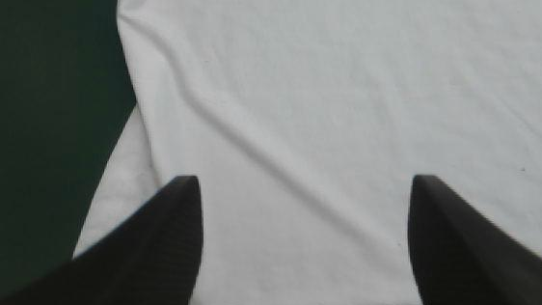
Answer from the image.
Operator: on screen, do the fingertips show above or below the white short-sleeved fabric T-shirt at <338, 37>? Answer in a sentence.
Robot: The fingertips appear below the white short-sleeved fabric T-shirt at <338, 37> in the picture.
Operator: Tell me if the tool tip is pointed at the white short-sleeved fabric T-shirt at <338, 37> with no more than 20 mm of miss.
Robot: No
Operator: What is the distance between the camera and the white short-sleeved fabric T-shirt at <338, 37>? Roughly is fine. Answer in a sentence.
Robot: The white short-sleeved fabric T-shirt at <338, 37> sits about 384 mm away.
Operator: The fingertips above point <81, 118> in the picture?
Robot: No.
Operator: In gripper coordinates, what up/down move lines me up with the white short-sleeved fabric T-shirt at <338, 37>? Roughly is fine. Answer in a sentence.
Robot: The up/down offset of the white short-sleeved fabric T-shirt at <338, 37> from the tool axis, in the gripper's own frame, is 29 mm down.
